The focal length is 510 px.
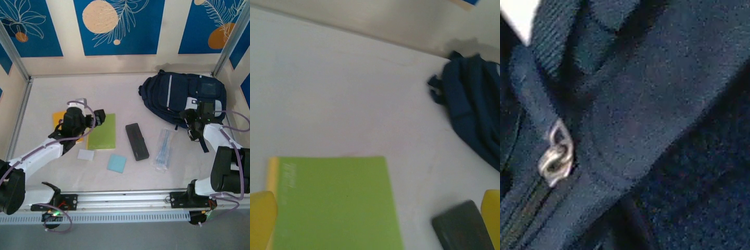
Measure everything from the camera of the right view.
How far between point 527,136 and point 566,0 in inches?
1.97

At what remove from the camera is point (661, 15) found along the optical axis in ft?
0.38

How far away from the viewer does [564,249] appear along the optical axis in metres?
0.15

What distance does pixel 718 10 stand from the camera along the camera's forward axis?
10.3 cm

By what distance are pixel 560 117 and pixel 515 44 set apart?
0.097ft

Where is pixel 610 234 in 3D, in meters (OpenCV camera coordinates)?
(-0.004, 0.030, 0.137)

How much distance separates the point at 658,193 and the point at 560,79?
0.04 meters

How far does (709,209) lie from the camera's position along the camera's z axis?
12.1cm

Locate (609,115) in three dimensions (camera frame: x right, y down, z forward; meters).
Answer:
(-0.003, -0.002, 0.126)

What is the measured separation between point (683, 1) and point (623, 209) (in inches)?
2.41

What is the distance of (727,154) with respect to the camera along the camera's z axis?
0.12 metres

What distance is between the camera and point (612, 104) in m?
0.13

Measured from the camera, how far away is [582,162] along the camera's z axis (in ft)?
0.43

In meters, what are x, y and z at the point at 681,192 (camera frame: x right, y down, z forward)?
(0.015, 0.017, 0.129)

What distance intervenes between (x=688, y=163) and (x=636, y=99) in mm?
22

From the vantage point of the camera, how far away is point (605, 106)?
0.13 meters

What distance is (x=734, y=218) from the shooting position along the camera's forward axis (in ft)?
0.37
